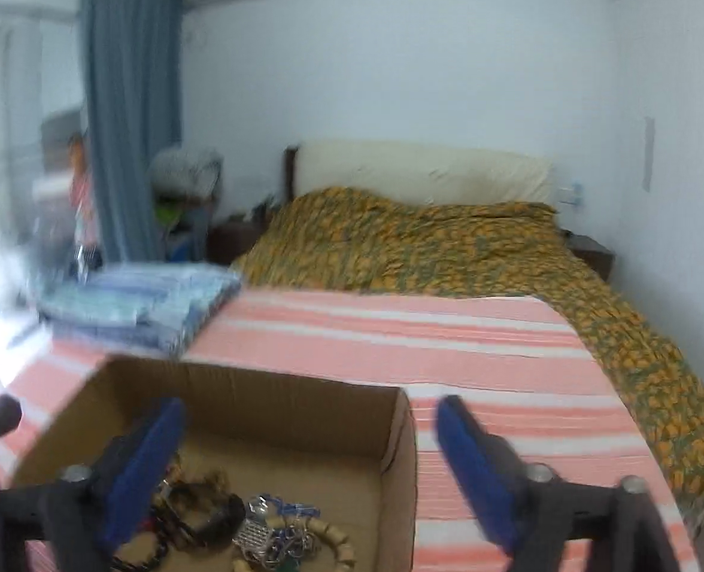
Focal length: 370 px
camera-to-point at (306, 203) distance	210 cm
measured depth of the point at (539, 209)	204 cm
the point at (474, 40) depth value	192 cm
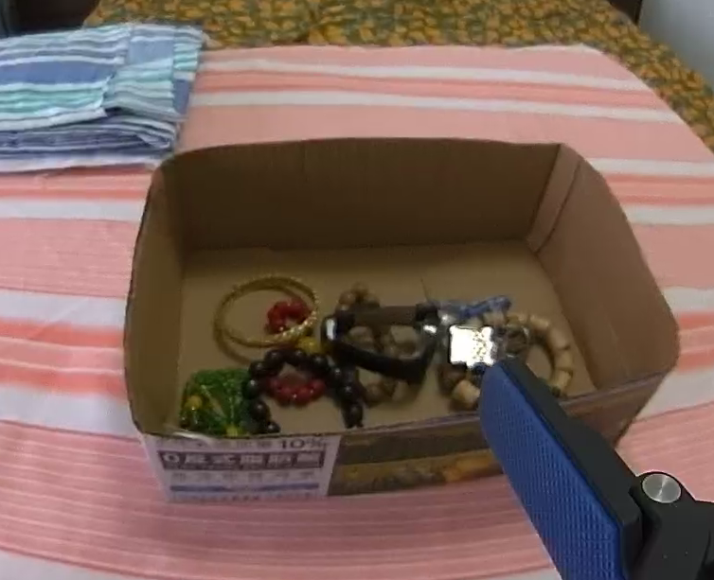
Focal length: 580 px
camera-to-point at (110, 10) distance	148 cm
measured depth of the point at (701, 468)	33 cm
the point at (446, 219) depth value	43 cm
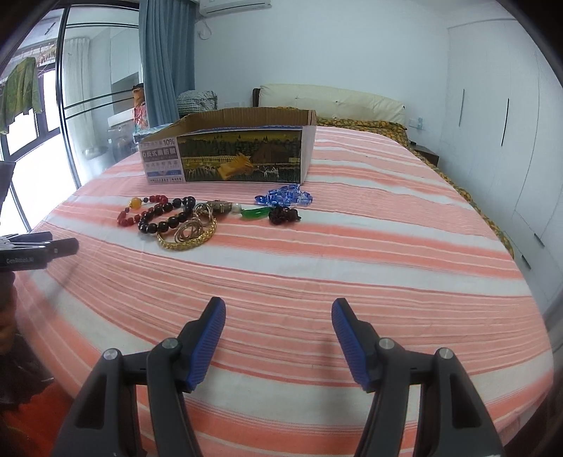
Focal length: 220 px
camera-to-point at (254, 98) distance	210 cm
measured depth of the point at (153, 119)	145 cm
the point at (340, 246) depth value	20 cm
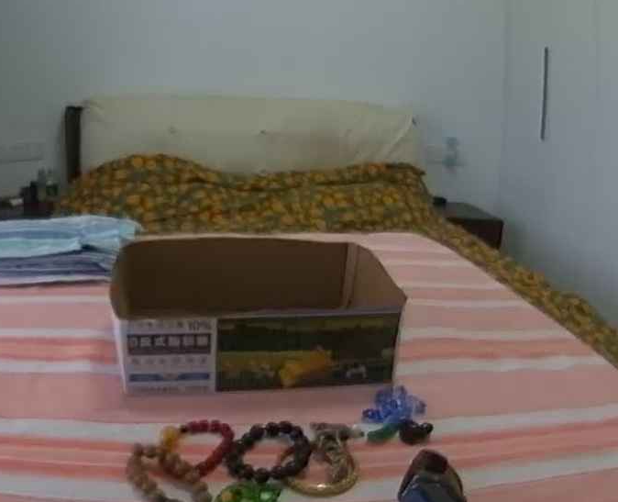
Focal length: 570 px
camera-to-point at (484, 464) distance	45 cm
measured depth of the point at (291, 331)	52 cm
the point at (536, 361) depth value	66 cm
